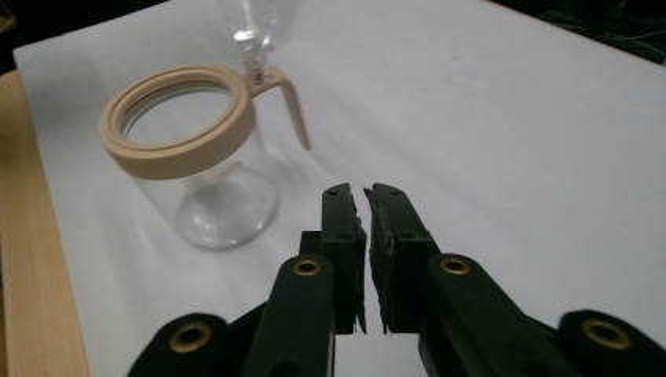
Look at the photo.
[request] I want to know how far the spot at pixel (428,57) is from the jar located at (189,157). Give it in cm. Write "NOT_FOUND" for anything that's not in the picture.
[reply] 28.6
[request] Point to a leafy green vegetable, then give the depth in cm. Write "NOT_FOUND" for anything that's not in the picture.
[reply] NOT_FOUND
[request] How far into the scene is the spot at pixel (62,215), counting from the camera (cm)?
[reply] 25.7
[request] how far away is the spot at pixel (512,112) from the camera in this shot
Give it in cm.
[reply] 29.6
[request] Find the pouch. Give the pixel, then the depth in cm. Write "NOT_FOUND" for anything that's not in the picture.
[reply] NOT_FOUND
